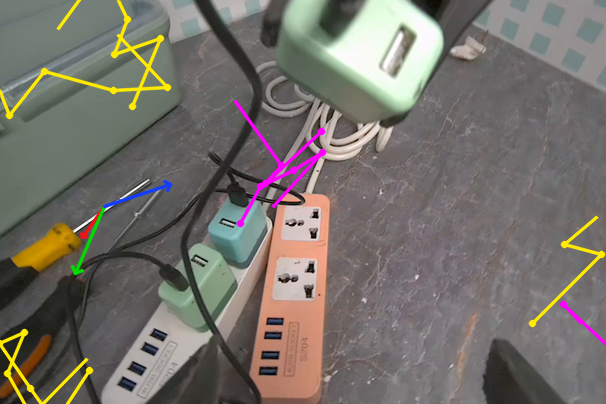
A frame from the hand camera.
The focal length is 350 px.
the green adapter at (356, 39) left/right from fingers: Right by 0.002 m.
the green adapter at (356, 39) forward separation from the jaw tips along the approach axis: 0.028 m.
